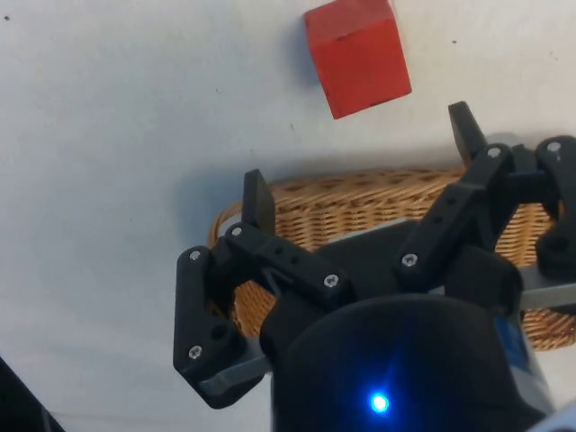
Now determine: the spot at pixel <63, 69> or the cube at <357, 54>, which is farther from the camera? spot at pixel <63, 69>
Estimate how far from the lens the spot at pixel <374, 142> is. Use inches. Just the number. 15.9
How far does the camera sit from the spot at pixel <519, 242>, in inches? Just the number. 18.0
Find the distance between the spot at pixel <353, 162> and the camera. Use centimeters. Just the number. 41.4
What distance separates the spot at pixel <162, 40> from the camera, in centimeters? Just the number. 34.7
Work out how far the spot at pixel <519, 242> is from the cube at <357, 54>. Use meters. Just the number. 0.243
